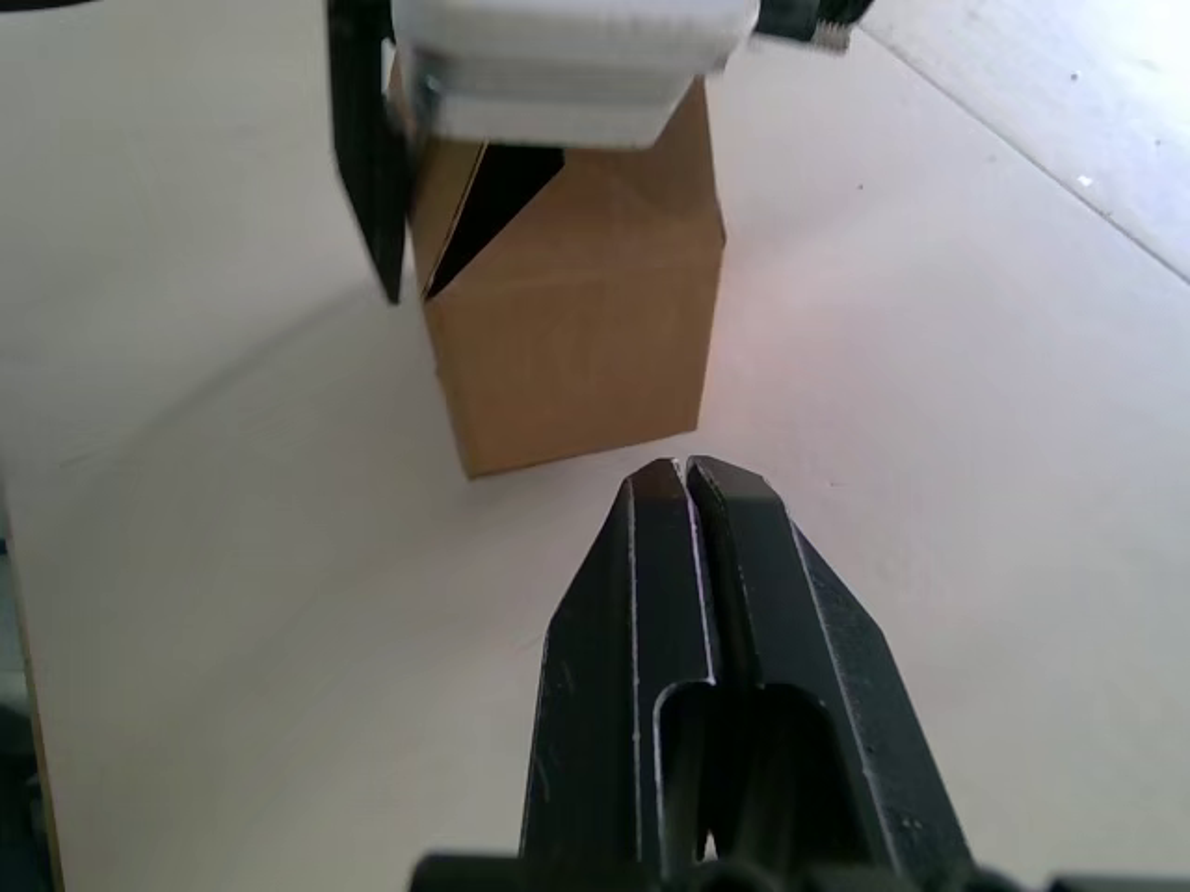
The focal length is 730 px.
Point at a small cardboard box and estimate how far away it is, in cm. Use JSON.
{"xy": [568, 264], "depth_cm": 14.1}
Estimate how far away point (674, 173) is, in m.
0.139
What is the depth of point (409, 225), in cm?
15.2
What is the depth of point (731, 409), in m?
0.206
